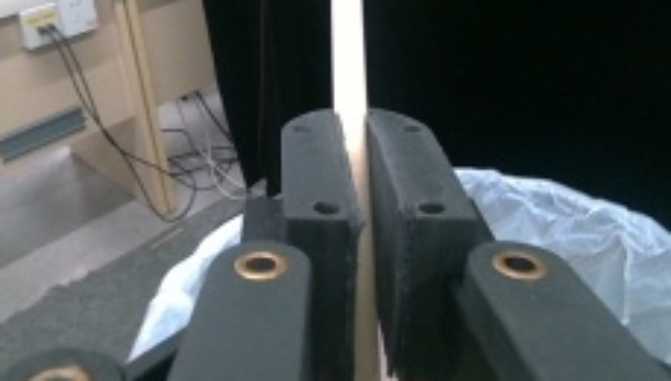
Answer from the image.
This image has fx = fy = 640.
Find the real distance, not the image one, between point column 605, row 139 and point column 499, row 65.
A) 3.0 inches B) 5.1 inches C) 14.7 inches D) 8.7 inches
D
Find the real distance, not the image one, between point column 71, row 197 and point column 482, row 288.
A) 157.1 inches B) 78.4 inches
B
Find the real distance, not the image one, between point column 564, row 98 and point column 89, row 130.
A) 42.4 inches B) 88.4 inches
A
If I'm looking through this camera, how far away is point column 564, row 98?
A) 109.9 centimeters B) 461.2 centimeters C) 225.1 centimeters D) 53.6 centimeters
A
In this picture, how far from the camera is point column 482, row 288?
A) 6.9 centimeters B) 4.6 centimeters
A
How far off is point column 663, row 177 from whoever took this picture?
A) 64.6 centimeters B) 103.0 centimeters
B
